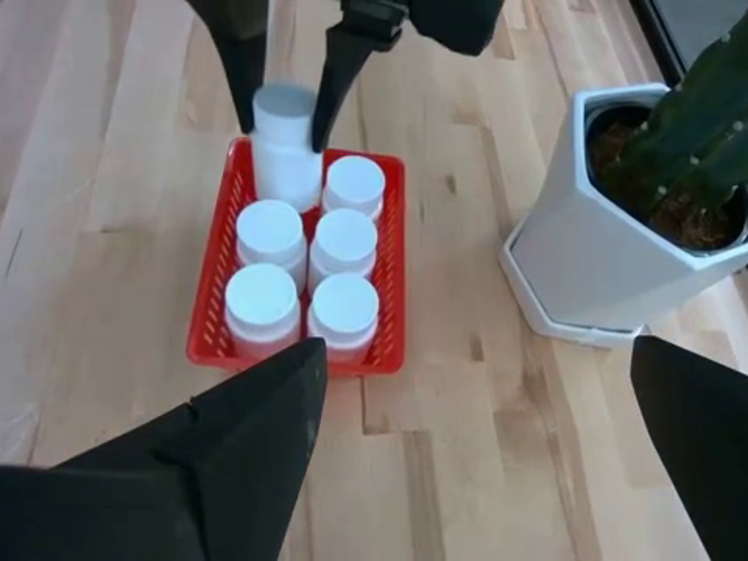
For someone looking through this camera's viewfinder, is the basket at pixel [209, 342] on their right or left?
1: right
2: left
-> 2: left
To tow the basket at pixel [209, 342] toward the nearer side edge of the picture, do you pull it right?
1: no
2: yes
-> 1: no
